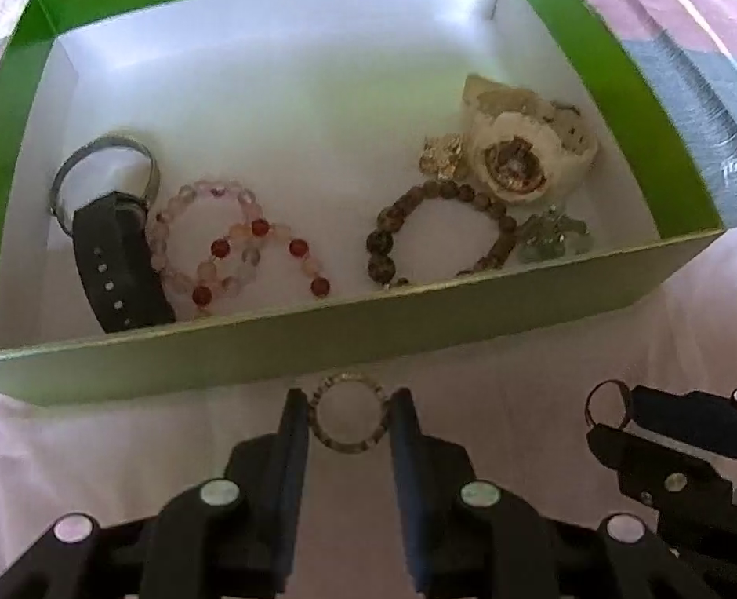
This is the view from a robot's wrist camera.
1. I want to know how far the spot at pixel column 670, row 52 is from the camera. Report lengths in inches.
11in
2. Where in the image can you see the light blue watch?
no light blue watch in this image
